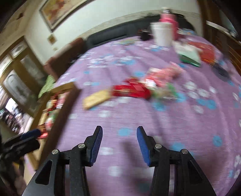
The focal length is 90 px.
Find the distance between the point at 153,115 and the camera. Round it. around 15 cm
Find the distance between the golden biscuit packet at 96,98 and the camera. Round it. around 22 cm
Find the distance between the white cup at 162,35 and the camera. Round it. around 26 cm
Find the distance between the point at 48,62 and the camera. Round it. around 95 cm
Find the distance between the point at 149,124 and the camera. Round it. around 15 cm
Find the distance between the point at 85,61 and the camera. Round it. around 48 cm
